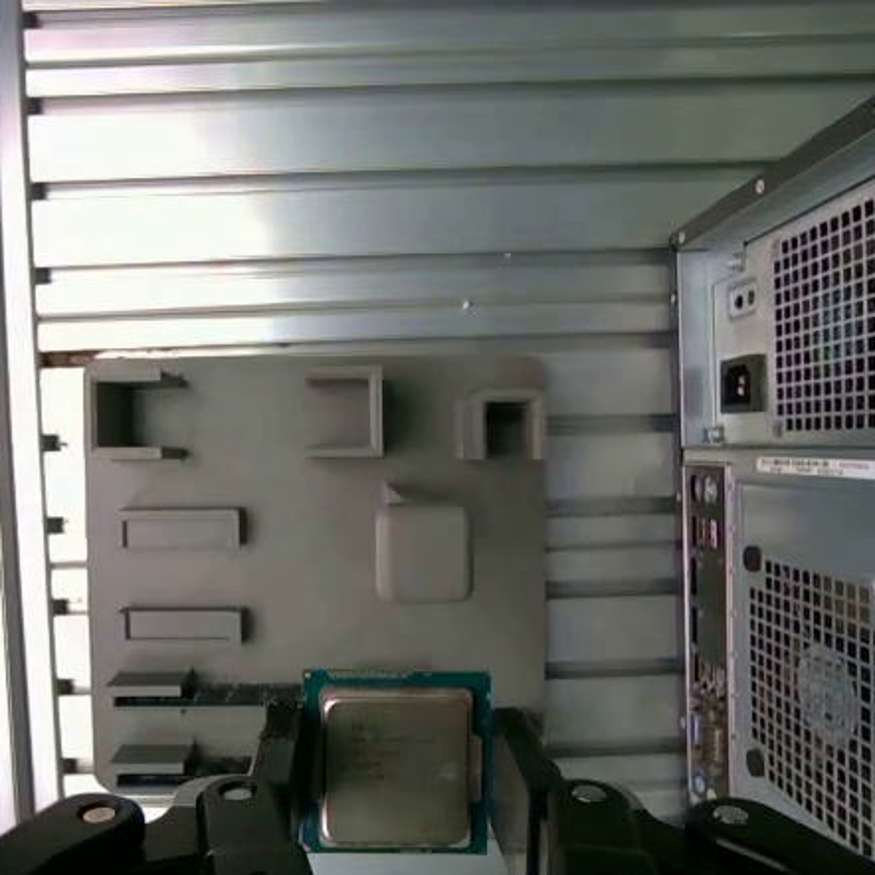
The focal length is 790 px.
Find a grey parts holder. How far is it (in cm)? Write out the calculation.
Location: (321, 529)
Edge pixels: (87, 575), (544, 568)
Span in pixels = √((544 − 87)² + (575 − 568)²) = 457 px
Physical span ≈ 21.8 cm
Depth = focal length × physical span / span in pixels = 790 × 21.8 / 457 = 37.7 cm
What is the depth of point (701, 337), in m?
0.361
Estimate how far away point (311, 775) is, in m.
0.153
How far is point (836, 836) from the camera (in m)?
0.259
